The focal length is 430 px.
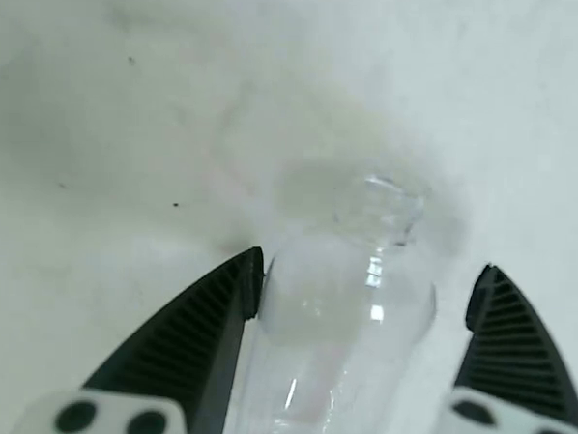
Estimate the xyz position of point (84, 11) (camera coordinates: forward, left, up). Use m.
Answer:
(0.119, 0.055, 0.056)

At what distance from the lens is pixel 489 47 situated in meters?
0.125

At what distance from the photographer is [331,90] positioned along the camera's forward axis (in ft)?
0.424

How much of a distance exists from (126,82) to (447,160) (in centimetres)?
9.9

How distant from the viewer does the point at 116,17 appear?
0.120 metres

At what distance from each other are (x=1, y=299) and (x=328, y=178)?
0.121 metres

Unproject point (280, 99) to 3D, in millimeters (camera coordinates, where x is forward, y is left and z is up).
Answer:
(130, 2, 35)

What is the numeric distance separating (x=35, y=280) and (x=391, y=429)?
0.466 ft

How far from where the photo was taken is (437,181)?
0.138m

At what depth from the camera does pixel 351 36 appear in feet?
0.406

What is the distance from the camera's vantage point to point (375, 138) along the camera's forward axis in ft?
0.440

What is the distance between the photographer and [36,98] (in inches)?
5.02

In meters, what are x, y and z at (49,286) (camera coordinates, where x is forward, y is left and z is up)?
(0.152, 0.083, -0.024)

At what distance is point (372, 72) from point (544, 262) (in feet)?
0.286

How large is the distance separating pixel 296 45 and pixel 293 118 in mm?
20

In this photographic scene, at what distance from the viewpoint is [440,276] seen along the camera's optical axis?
5.92 inches

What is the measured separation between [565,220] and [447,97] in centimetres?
5.8

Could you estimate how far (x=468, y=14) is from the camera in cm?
12.1
